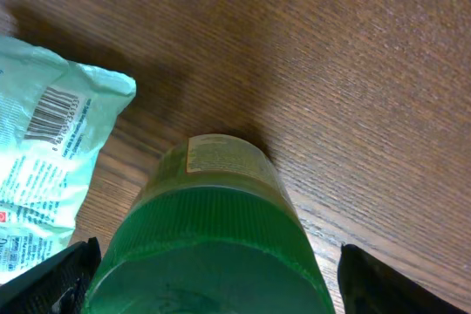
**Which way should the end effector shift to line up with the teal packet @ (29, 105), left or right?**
Left.

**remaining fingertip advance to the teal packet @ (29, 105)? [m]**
0.031 m.

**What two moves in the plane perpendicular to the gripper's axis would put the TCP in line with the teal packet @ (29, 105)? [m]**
0.068 m to the left, then 0.045 m up.

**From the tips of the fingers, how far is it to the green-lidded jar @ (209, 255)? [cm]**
3.1 cm.

